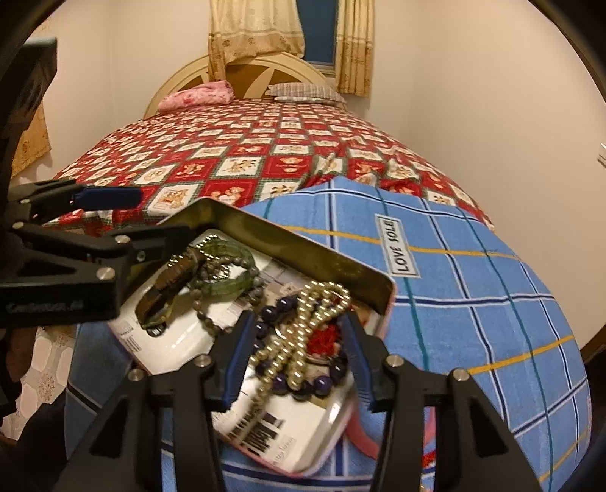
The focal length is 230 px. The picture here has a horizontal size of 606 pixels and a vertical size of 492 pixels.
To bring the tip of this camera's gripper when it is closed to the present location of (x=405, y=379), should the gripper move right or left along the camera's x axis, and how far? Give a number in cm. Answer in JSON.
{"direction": "right", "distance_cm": 3.6}

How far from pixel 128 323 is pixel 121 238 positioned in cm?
10.9

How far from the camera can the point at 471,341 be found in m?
0.163

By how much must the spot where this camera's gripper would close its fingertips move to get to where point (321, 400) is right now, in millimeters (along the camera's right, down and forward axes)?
(17, 59, 5)

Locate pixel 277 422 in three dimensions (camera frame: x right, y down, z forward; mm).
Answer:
(-11, 104, 120)

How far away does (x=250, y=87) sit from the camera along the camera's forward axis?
5.343ft

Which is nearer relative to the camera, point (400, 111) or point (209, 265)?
point (209, 265)

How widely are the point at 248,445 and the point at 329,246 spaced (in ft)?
0.651

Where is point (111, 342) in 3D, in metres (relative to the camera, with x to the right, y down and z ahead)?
(-0.153, 0.070, 0.138)

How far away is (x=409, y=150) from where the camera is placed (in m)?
0.709

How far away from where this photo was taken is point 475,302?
7.70 inches

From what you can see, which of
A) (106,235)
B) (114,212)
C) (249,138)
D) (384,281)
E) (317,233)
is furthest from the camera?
(249,138)

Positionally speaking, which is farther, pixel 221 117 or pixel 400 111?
pixel 400 111

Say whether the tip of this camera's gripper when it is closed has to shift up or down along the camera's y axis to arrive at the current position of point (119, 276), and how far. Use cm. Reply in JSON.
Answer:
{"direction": "up", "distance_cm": 3.0}

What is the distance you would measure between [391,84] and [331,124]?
1.663 metres

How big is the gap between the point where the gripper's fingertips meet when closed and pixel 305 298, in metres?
0.039

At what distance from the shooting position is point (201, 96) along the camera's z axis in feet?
4.267

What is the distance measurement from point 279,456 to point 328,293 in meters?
0.124

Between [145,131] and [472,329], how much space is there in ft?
4.423

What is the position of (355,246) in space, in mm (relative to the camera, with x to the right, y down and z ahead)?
(65, -13, 246)

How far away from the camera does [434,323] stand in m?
0.182

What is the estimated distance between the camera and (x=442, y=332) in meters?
0.174

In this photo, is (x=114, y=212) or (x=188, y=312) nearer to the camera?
(x=188, y=312)

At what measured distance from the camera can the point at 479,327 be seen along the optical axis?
0.173 m

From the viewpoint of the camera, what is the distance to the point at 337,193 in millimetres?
299

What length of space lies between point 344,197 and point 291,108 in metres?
1.249

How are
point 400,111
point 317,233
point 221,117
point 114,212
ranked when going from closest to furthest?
point 317,233
point 114,212
point 221,117
point 400,111
